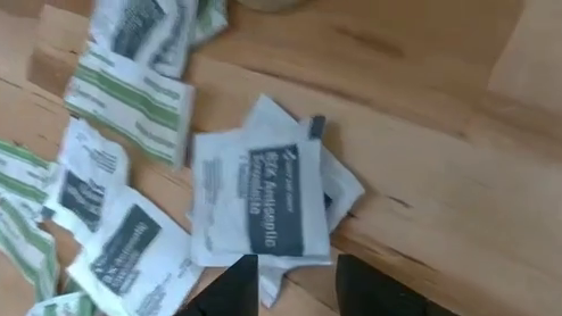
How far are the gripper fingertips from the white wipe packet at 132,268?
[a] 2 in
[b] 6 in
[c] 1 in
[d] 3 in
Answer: d
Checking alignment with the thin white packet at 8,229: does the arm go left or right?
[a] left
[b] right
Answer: a
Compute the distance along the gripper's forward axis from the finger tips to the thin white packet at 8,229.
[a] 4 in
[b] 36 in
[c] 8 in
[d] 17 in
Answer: a
